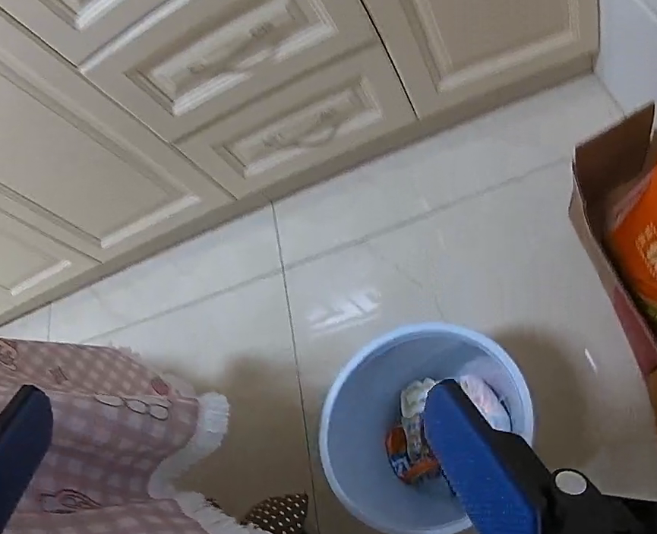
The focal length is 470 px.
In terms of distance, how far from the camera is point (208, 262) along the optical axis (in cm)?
104.6

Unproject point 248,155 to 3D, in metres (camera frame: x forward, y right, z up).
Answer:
(0.847, -0.145, 0.208)

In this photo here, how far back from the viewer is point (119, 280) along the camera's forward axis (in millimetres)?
1147

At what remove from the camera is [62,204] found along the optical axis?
2.761 ft

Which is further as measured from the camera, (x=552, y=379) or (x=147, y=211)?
(x=147, y=211)

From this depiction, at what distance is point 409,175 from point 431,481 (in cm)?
57.1

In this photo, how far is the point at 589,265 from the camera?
72.3 cm

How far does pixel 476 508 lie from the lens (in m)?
0.089

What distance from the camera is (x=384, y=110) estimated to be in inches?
32.08

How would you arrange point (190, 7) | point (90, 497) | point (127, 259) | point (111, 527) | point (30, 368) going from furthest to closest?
point (127, 259)
point (190, 7)
point (30, 368)
point (90, 497)
point (111, 527)

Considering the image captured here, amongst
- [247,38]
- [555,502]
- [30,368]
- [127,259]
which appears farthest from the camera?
[127,259]

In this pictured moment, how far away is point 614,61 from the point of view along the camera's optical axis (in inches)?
27.52

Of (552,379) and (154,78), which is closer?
(154,78)

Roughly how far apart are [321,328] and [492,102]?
0.558m

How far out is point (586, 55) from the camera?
0.764m

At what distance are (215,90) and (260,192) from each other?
30.4 cm

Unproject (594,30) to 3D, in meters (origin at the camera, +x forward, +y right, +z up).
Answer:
(0.693, 0.521, 0.423)

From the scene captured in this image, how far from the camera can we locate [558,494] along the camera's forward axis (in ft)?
0.242

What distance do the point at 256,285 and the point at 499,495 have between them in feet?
2.990

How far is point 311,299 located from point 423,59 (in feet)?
1.609

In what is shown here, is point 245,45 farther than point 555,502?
Yes

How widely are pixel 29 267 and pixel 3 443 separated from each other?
3.865 feet

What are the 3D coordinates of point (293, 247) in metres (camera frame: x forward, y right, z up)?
(0.970, -0.072, 0.041)
